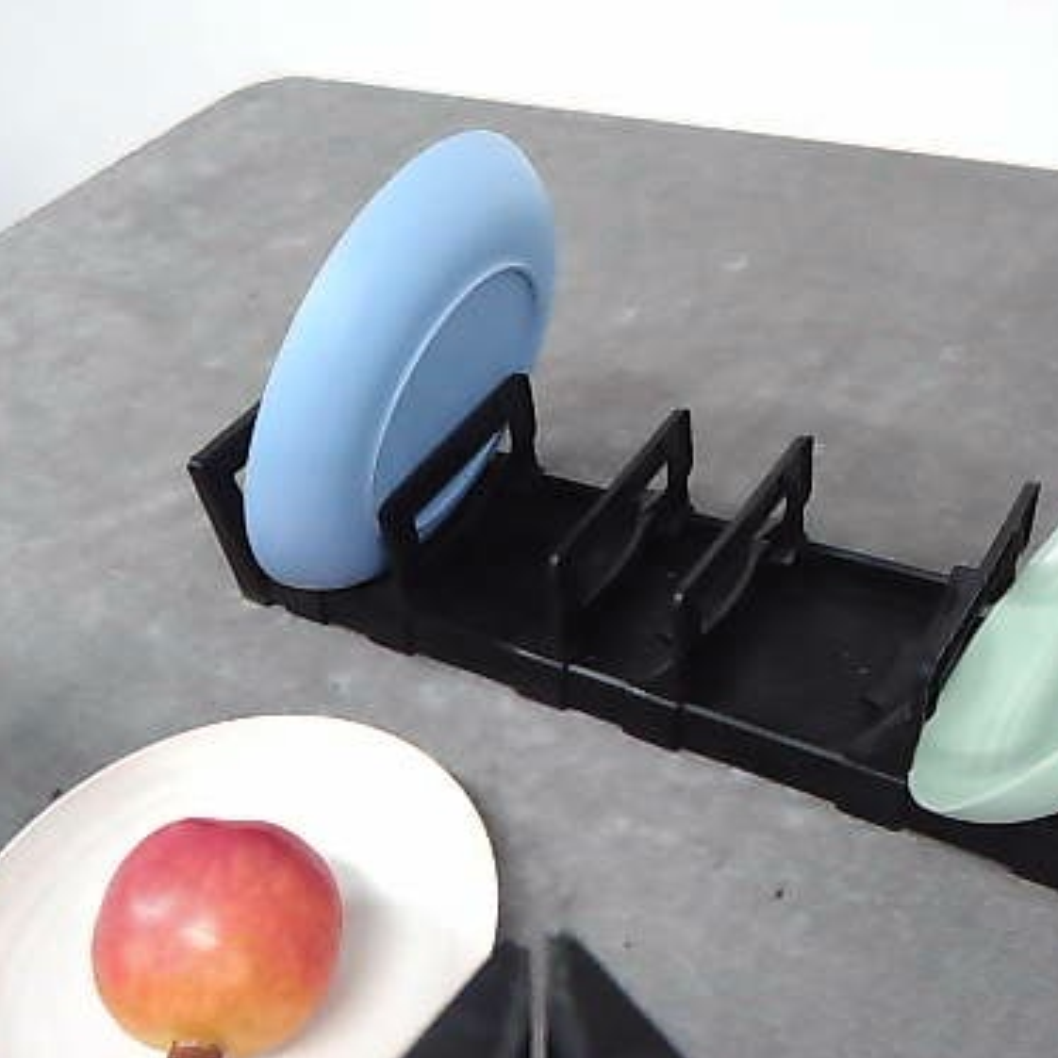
(1) Tell me if the pomegranate would slide into a 2 inches opening without touching the sides. (yes/no)
Solution: no
(2) Roughly how far is the black rack located at (787, 657) from the pomegranate located at (216, 932) in the actual scene? Reply in plain English.
Solution: The 3D distance between the black rack located at (787, 657) and the pomegranate located at (216, 932) comes to 9.8 inches.
